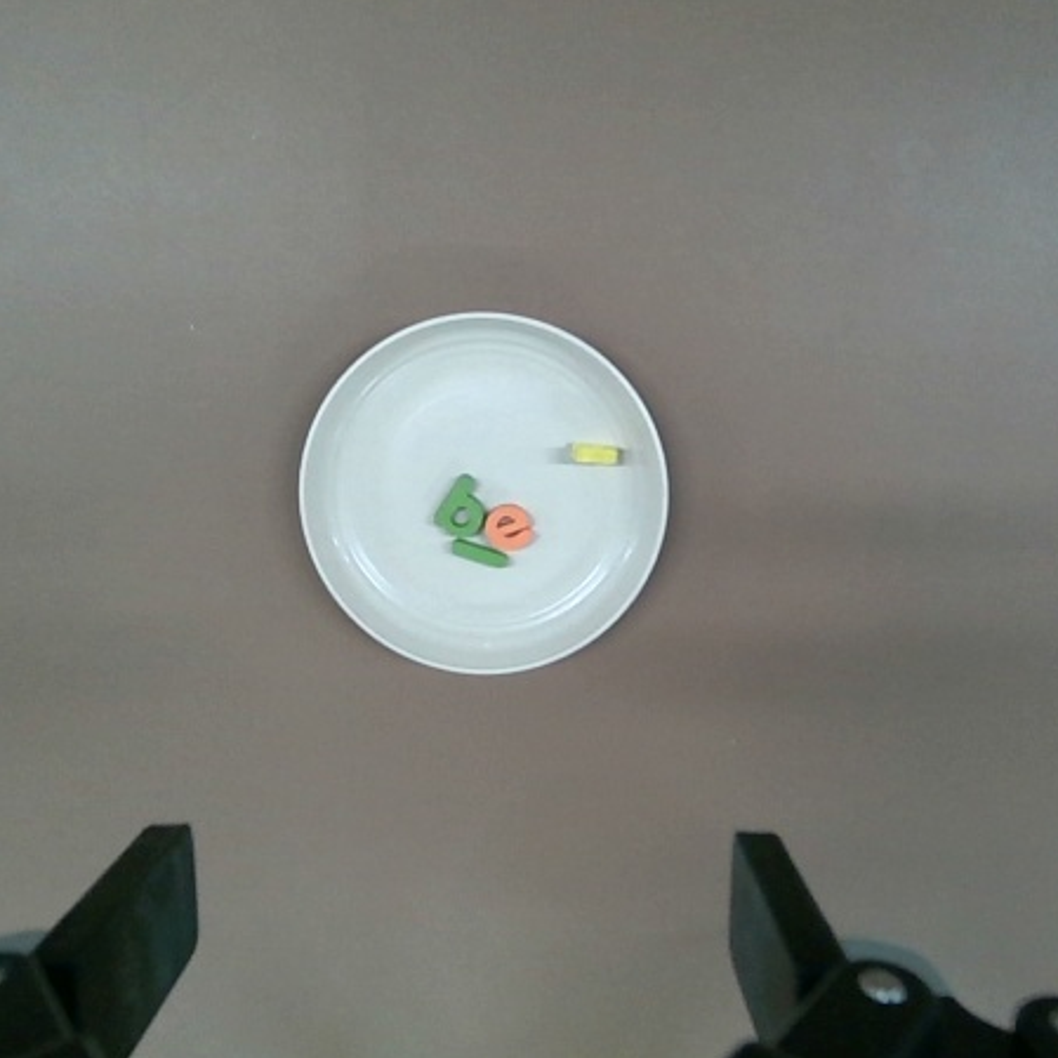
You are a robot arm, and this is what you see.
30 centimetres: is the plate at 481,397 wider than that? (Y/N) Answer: N
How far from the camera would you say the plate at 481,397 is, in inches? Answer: 19.5 inches
